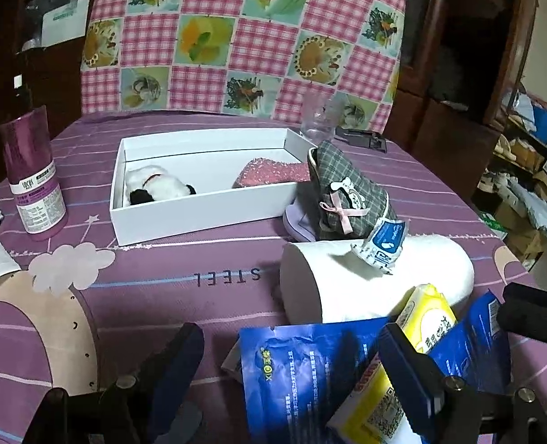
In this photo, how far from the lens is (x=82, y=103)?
50.7 centimetres

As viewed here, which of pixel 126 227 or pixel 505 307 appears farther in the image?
pixel 126 227

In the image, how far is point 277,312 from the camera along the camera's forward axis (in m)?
0.19

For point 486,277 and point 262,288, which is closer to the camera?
point 262,288

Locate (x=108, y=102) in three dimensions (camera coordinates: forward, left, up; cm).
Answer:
(52.5, 39.1, 29.3)

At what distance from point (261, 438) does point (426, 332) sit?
10.0cm

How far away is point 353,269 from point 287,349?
61 mm

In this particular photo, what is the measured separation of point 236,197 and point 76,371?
195 millimetres

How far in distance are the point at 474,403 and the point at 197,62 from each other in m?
0.65

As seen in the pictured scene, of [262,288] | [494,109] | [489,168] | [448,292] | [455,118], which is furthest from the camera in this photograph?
[489,168]

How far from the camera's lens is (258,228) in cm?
27.0

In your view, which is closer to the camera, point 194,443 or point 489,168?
point 194,443

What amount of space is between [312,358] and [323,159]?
16.6 cm

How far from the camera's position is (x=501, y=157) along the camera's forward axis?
0.90 metres

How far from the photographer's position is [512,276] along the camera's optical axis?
0.882ft

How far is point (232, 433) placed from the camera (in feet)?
0.38

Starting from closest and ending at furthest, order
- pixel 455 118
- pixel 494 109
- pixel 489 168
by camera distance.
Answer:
1. pixel 494 109
2. pixel 455 118
3. pixel 489 168

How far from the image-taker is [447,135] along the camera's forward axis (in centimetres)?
68.5

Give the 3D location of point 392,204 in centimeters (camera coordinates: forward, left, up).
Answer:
(36.4, -16.7, 2.8)

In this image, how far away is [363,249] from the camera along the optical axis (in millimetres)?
163

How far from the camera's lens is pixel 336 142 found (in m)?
0.56

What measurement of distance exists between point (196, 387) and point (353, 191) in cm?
18.9

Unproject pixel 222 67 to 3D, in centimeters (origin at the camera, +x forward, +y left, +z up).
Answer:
(52.3, 11.4, 33.8)
